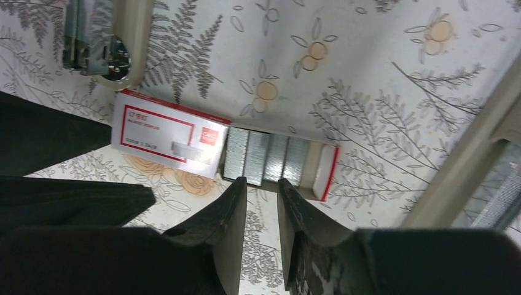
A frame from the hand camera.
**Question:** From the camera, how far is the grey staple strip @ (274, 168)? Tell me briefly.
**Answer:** Maybe 16.9 cm.

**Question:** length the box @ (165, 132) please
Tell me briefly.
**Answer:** That's around 6.8 cm.

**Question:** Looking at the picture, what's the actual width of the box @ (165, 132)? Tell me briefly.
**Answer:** Roughly 3.9 cm.

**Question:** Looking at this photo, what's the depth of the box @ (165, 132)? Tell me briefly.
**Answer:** The camera is 16.3 cm from the box @ (165, 132).

